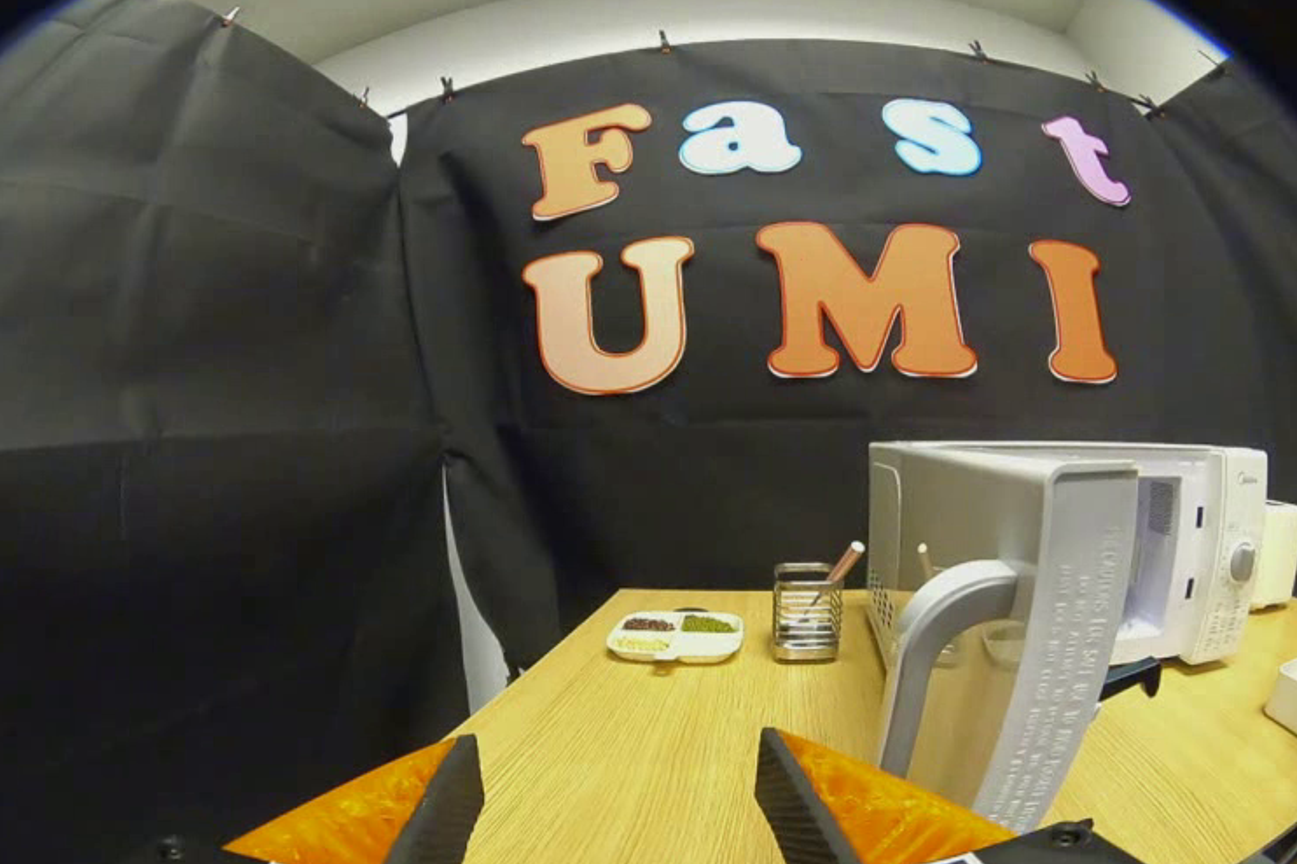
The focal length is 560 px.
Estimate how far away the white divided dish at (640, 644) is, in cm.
70.4
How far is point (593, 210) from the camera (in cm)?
95.1
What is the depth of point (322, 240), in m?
0.807
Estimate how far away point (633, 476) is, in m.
1.030
